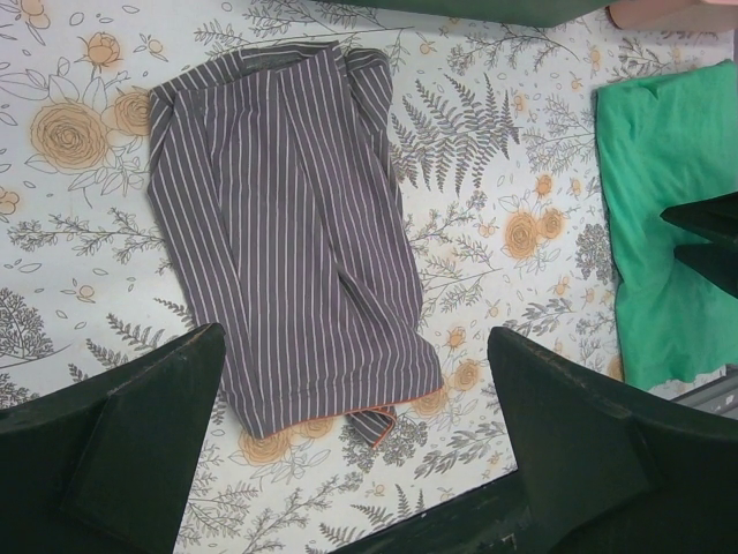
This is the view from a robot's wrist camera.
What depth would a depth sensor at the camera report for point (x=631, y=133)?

46.2 centimetres

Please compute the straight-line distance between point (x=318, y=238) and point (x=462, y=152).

16.1 centimetres

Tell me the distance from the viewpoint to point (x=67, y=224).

26.9 centimetres

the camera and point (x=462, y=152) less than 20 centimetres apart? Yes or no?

No

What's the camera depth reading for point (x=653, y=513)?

6.7 centimetres

